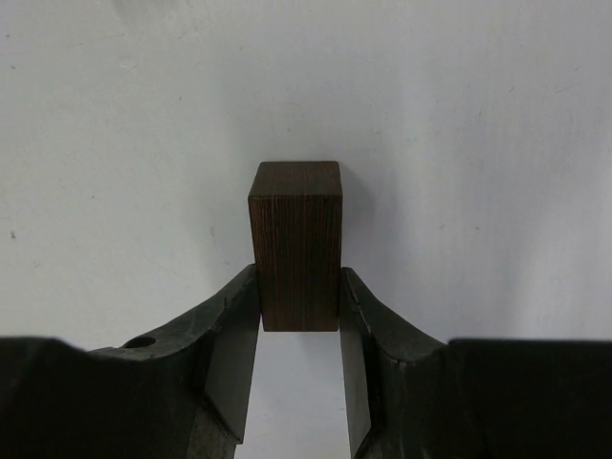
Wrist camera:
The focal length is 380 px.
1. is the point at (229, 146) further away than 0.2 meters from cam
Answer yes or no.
No.
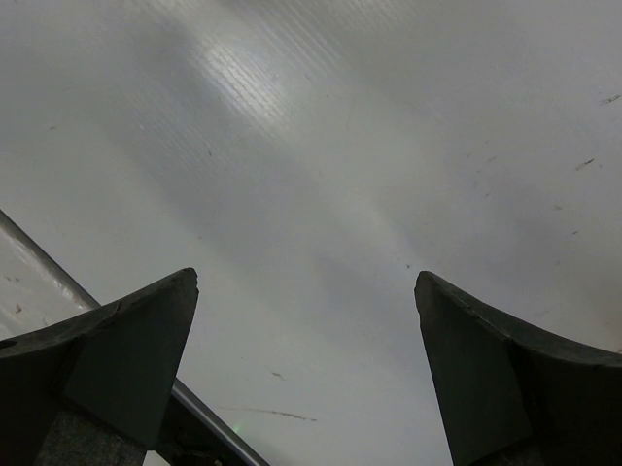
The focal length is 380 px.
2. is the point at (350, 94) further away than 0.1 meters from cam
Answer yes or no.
Yes.
